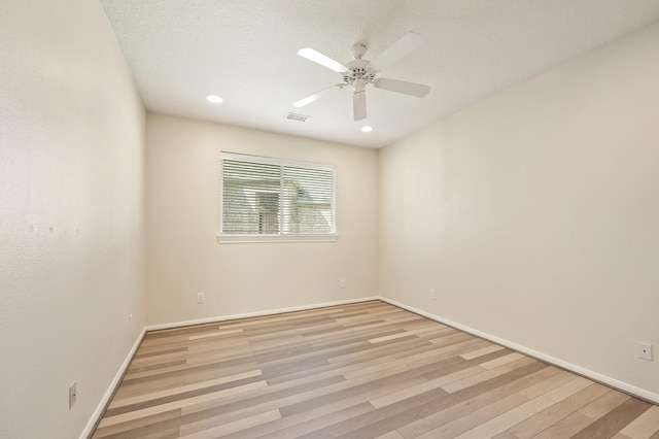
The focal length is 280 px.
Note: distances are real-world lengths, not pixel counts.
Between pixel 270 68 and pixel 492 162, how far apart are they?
8.00 feet

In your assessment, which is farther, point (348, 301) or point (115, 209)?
point (348, 301)

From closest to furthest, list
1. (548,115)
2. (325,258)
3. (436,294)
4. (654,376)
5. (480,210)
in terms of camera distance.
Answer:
(654,376) → (548,115) → (480,210) → (436,294) → (325,258)

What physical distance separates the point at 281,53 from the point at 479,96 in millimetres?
2128

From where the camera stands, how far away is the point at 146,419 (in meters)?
1.71

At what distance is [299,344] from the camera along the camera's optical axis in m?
2.85

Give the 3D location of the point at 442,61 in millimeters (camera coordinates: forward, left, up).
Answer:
(2320, -950, 1331)

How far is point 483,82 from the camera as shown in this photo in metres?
2.68

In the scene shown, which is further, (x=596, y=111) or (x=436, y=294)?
(x=436, y=294)

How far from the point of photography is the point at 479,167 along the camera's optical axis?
3096mm

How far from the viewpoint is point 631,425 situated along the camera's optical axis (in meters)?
1.66

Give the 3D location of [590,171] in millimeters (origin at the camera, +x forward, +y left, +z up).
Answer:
(2211, -2095, 384)

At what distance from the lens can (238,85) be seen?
8.77ft

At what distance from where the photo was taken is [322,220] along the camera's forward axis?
14.3 feet

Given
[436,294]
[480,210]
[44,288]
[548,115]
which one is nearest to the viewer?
[44,288]

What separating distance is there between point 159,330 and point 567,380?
13.2ft

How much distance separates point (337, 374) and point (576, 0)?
121 inches

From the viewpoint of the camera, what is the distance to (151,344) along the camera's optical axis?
2838mm

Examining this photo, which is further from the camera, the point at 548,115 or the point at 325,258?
the point at 325,258

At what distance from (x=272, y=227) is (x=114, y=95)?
7.63ft

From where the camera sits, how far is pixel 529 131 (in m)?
2.62

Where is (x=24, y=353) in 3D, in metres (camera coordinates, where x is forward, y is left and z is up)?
(1.01, 1.12, -0.49)

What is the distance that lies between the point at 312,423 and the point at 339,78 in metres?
2.72
